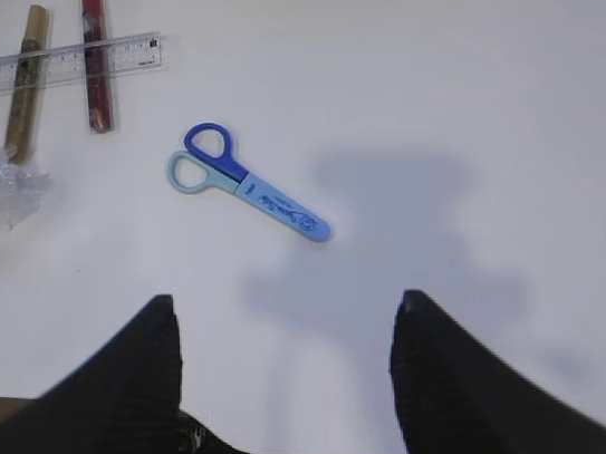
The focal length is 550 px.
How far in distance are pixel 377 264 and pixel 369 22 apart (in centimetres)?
17.5

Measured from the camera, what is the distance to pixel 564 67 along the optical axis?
361 mm

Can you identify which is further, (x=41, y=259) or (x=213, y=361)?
(x=41, y=259)

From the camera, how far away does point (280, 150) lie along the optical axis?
37.3 cm

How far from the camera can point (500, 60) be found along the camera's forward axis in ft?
1.21

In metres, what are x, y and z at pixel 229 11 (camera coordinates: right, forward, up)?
(-0.056, 0.405, 0.163)

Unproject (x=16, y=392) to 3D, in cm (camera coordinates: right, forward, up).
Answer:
(-18.4, 35.7, -10.6)

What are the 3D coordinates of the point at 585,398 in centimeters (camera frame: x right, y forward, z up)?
(15.5, 31.5, -9.4)

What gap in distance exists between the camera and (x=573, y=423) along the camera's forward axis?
73 millimetres

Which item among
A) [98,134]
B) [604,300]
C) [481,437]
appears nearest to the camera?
[481,437]

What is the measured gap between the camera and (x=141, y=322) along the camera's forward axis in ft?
0.33

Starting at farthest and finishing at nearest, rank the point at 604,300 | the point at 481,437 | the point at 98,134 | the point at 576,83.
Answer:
the point at 98,134 → the point at 576,83 → the point at 604,300 → the point at 481,437

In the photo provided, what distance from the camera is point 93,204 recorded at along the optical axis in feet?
1.25

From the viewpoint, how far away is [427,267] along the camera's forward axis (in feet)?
1.12

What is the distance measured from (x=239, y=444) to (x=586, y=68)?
0.32 m

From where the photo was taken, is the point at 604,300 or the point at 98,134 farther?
the point at 98,134

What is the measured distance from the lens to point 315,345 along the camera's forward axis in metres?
0.34

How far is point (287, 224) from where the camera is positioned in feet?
1.16

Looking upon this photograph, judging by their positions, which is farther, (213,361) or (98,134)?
(98,134)

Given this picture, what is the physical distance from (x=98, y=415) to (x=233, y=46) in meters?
0.36

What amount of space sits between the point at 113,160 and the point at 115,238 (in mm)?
58

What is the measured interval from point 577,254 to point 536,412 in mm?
289

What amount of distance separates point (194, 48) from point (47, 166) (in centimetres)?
13.8
